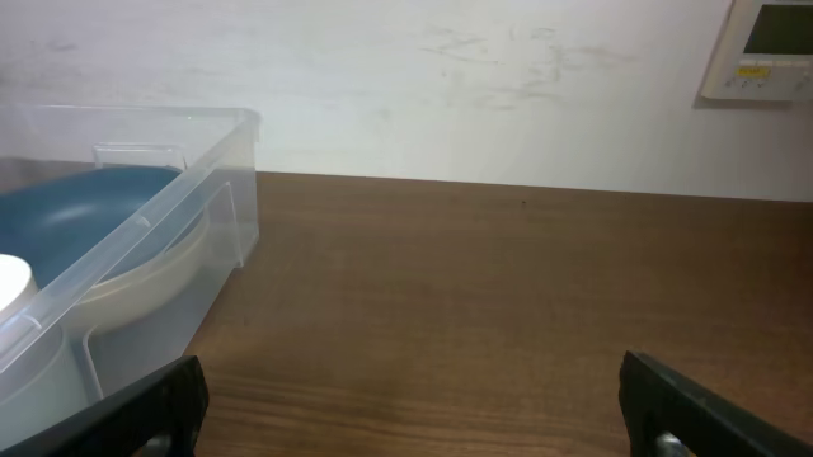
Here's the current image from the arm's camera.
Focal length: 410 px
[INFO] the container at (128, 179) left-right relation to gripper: left
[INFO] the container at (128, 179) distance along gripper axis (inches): 12.8
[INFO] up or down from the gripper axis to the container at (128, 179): down
